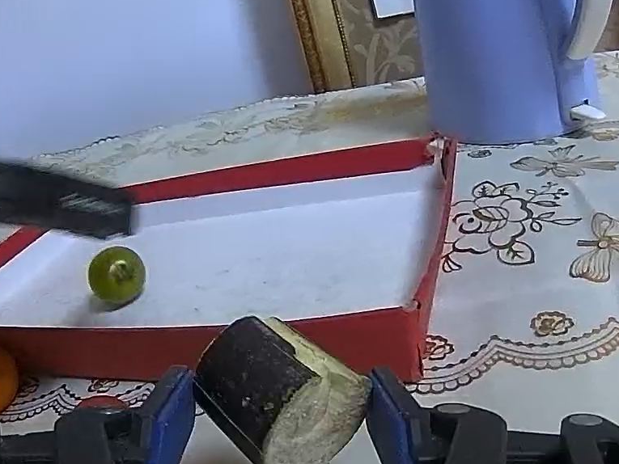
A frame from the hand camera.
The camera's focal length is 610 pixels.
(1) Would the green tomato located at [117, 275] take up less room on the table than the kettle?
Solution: yes
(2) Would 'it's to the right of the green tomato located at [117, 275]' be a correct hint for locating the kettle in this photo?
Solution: yes
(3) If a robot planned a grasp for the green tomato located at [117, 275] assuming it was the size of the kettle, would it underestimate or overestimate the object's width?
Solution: overestimate
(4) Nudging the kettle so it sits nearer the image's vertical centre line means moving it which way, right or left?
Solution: left
